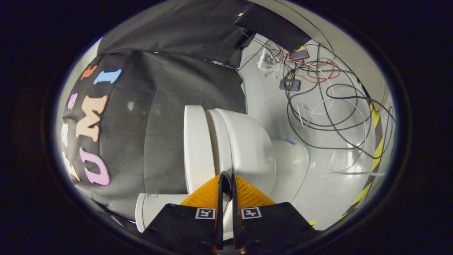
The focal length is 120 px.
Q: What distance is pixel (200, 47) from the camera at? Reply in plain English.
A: Measured from the camera, pixel (200, 47) is 25.8 inches away.
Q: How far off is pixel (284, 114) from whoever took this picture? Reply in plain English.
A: From the viewpoint of this photo, pixel (284, 114) is 19.1 inches away.
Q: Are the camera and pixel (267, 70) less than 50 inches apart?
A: yep
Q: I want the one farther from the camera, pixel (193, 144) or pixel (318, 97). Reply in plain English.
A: Looking at pixel (193, 144) and pixel (318, 97), the one further back is pixel (318, 97).
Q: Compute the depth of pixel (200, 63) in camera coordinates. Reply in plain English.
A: The distance between the lens and pixel (200, 63) is 29.9 inches.
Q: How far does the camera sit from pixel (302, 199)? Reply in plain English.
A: The distance from the camera to pixel (302, 199) comes out to 12.0 inches.
